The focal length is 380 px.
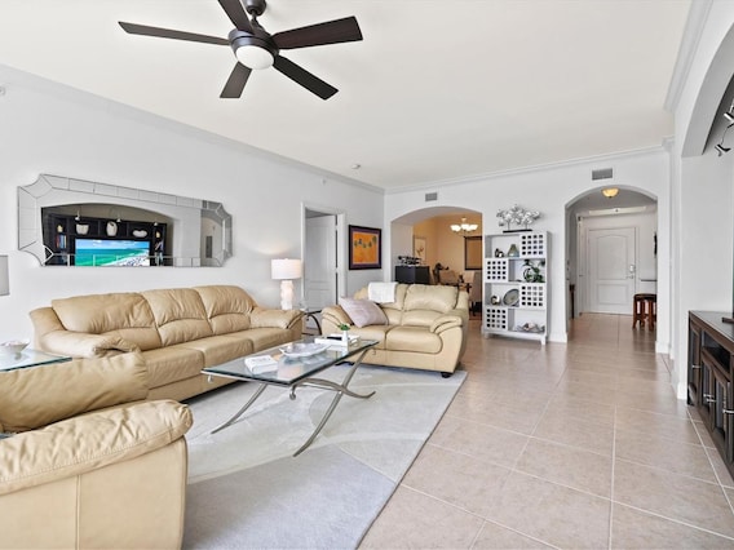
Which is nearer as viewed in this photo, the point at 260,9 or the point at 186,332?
the point at 260,9

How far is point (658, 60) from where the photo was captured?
2701 mm

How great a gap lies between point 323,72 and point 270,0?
2.71ft

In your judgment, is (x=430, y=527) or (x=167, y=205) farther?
(x=167, y=205)

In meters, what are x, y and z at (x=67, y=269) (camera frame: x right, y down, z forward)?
(-2.57, -0.05, 3.36)

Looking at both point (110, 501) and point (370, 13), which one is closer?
point (110, 501)

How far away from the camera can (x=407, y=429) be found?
8.67ft

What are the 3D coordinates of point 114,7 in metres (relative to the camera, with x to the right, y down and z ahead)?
(-1.49, -1.58, 2.29)

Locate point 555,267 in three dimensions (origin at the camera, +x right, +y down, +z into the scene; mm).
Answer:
(2870, -109, 5609)

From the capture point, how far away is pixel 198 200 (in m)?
4.26

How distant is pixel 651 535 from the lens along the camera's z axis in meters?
1.56

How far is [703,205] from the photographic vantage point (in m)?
3.02

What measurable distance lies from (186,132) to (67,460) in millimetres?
3760

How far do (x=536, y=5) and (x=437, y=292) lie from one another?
3.11 m

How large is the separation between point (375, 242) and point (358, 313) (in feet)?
9.62

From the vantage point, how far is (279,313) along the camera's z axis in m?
4.30

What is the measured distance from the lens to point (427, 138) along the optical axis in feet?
14.7

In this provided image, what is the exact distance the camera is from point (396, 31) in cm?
243

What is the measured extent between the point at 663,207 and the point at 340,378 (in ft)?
15.6

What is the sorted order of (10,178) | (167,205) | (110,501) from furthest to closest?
1. (167,205)
2. (10,178)
3. (110,501)

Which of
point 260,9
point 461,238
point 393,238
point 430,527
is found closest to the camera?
point 430,527

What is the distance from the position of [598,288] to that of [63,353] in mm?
9909

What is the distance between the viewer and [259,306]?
4674 mm
